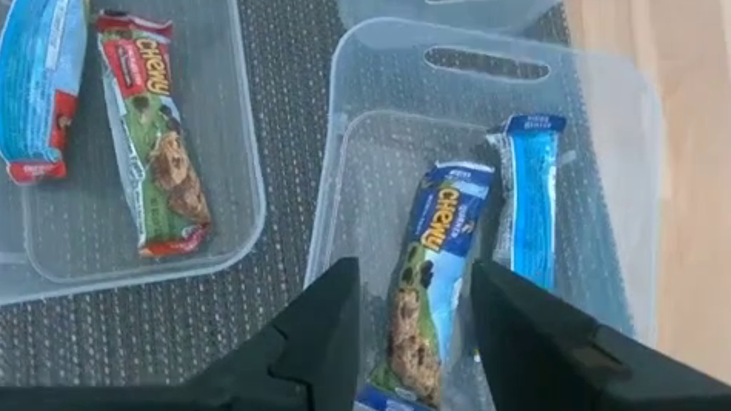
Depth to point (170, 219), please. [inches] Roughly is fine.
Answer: 9 in
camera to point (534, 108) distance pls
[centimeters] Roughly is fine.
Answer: 29 cm
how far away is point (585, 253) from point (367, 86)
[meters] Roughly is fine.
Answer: 0.15 m
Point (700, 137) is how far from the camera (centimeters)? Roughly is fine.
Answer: 30 cm
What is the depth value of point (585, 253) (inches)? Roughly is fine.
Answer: 11 in
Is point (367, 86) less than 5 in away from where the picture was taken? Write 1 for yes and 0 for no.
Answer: 0
